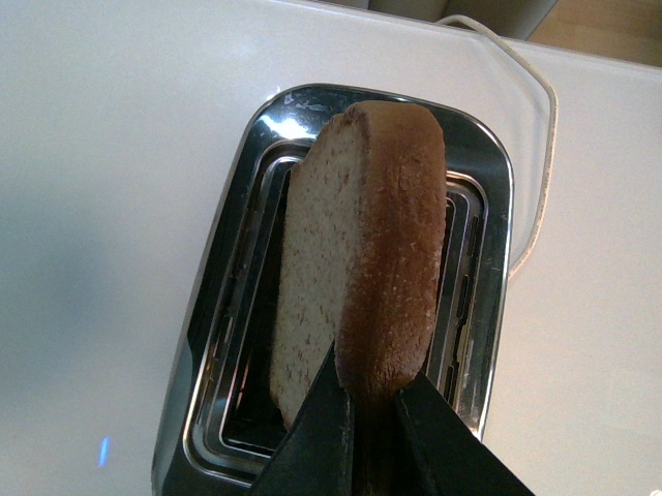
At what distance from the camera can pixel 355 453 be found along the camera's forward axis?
0.244ft

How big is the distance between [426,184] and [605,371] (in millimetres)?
407

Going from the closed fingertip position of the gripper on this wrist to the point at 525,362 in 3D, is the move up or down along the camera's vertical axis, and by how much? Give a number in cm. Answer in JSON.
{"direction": "down", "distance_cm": 8.1}

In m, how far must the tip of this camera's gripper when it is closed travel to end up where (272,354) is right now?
0.111

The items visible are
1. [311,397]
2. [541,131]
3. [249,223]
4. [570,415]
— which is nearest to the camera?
[311,397]

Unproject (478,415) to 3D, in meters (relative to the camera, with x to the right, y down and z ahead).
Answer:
(0.070, 0.078, 0.195)

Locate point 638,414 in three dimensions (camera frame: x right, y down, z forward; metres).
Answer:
(0.284, 0.150, 0.377)

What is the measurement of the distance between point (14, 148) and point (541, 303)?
1.823 ft

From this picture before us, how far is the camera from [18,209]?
1.345ft

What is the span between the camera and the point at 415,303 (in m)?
0.077

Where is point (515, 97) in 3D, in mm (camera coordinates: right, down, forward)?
(196, -165, 434)

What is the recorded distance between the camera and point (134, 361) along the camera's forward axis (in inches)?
14.99

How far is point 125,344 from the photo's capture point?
0.384 m

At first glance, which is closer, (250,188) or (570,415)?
(250,188)

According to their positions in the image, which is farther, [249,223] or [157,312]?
[157,312]

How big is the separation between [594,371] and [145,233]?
1.483ft

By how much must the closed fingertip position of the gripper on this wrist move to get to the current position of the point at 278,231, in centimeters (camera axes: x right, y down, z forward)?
(-3.6, -3.3, 11.9)

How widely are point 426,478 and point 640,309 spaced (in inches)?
17.38

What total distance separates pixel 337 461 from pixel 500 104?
1.482 ft

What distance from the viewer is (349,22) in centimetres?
45.5

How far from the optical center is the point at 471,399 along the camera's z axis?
19.6 cm

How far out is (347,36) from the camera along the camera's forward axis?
451mm

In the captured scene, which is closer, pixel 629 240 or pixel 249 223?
pixel 249 223

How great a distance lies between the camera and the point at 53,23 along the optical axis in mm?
455

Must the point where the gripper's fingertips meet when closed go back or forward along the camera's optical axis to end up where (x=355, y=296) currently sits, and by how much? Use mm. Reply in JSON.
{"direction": "back", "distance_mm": 24}

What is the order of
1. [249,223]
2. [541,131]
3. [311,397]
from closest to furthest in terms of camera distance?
[311,397], [249,223], [541,131]

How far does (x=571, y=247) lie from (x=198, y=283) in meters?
0.364
